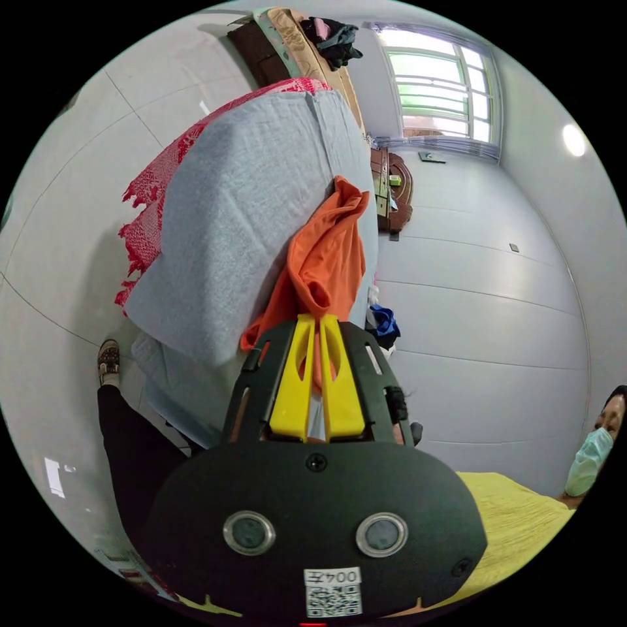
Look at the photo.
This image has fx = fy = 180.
Q1. How far away from the viewer does the point at (185, 235) sit? Measure in feet. Digits only.
A1. 0.5

Q2. Compare the depth of the point at (418, 200) and the point at (477, 349). Which is farther?
A2. point at (418, 200)

Q3. What is the depth value of the point at (473, 270)? Measure in feet. Digits only.
A3. 4.9

Q4. How much depth separates the point at (417, 283) from the point at (409, 217)? Measure in feet. Digits only.
A4. 1.0

Q5. I'd like the distance from the camera to the point at (193, 226). Measure in feet. Digits only.
A5. 0.4

Q6. If I drew a straight line from the point at (418, 200) to the point at (193, 226), how long would it be? Measure in feet. Digits only.
A6. 9.6

